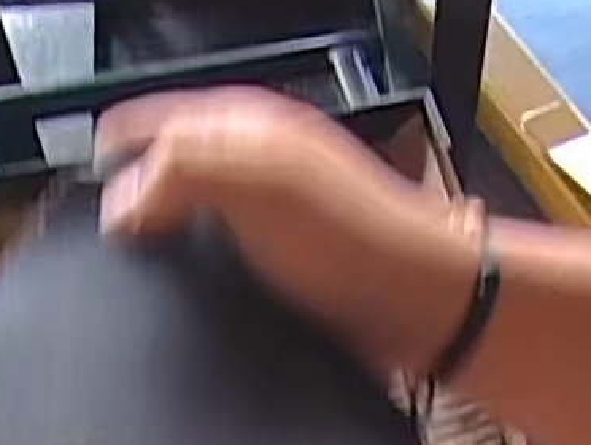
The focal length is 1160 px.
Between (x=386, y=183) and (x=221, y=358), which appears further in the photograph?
(x=386, y=183)

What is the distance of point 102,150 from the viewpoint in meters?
0.377

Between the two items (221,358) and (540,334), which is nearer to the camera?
(221,358)

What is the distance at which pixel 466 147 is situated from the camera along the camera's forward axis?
54.37 inches

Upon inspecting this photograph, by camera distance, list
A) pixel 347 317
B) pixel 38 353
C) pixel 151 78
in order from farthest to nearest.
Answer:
pixel 151 78 → pixel 347 317 → pixel 38 353

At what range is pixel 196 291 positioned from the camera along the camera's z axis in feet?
1.123

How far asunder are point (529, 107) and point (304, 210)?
130.1cm

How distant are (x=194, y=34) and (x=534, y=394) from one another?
2.596 feet

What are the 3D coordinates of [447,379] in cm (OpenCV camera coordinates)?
(5.0, 5.1, 37.4)

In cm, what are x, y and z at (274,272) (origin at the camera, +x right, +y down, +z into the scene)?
(-0.6, 1.5, 34.9)

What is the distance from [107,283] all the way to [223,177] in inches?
1.79

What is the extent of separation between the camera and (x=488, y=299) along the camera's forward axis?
0.361 m

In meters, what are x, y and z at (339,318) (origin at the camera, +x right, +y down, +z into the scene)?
(0.014, 0.030, 0.357)

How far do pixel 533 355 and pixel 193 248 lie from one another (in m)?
0.119

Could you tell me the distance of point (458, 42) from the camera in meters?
1.240

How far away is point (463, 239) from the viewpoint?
0.373 metres

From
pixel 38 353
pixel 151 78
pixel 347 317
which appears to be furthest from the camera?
pixel 151 78

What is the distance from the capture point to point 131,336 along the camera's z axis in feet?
1.086

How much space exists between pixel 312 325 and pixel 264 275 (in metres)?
0.023

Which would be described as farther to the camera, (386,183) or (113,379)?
(386,183)

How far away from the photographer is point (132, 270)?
0.340 metres

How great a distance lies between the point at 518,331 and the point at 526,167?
1130mm

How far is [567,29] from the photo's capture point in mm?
1692
